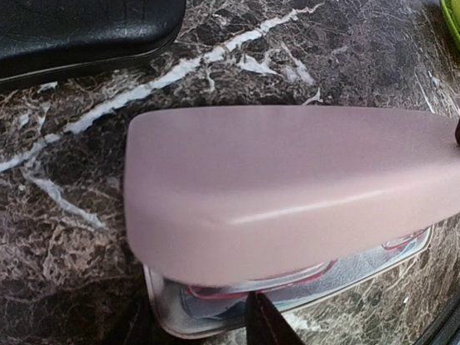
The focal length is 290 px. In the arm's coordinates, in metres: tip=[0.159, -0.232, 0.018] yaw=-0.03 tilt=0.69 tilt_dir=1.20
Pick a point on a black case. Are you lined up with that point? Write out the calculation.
Black case: at (22, 21)
Where the gripper would land if lowered vertically: (197, 304)
Offset right in the image ≈ -0.065 m
Offset up in the image ≈ 0.094 m
Image right, in the arm's axes = (cos(yaw), sin(yaw)) = (cos(-0.03), sin(-0.03)) = (1.000, -0.030)
Image up, in the arm's axes = (-sin(yaw), cos(yaw)) = (0.030, 1.000)
Move = offset right · image right + offset up · image up = -0.065 · (1.000, -0.030) + 0.094 · (0.030, 1.000) = (-0.062, 0.096) m
Target = tip + move = (0.159, -0.232) + (-0.062, 0.096) = (0.097, -0.136) m
Length of the move = √((-0.062)² + 0.096²) = 0.114 m
Lined up (within 0.02 m)? 0.114 ≥ 0.02, so no
